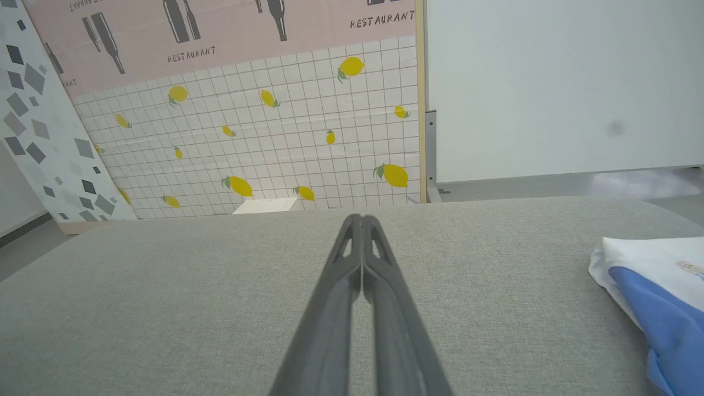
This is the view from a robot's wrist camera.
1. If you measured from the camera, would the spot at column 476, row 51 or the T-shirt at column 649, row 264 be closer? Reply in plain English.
Of the spot at column 476, row 51 and the T-shirt at column 649, row 264, the camera is closer to the T-shirt at column 649, row 264.
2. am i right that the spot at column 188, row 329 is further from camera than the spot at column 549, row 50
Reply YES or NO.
NO
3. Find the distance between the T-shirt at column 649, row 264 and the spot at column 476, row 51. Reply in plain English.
The actual distance between the T-shirt at column 649, row 264 and the spot at column 476, row 51 is close to 32.5 inches.
